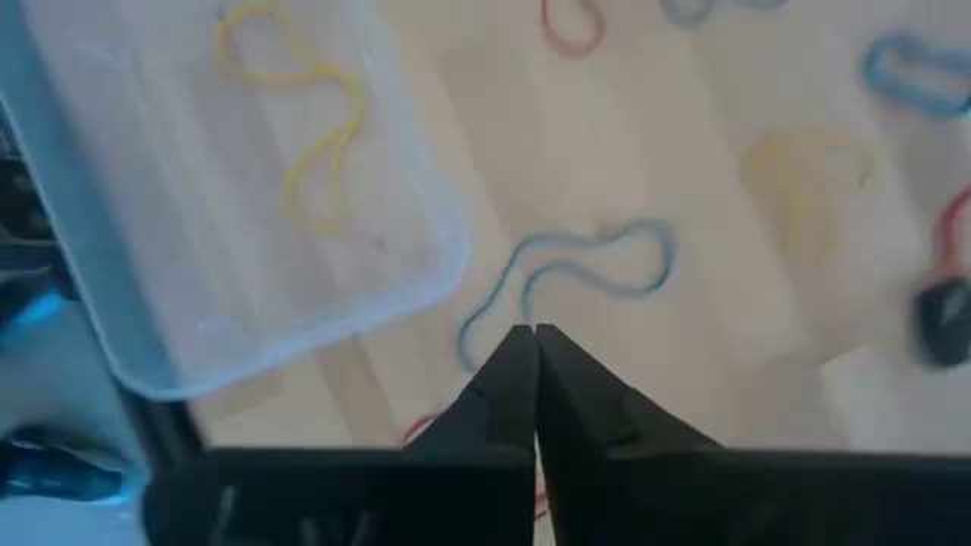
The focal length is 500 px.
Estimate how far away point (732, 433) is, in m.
0.278
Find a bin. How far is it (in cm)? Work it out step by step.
Location: (243, 197)
Edges: (52, 220), (401, 76)
Apparent span = √((401 − 52)² + (220 − 76)²) = 378 px
Real span ≈ 17.9 cm
Depth = focal length × real span / apparent span = 500 × 17.9 / 378 = 23.7 cm
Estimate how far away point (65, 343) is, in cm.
24.6
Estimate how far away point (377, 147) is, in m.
0.260
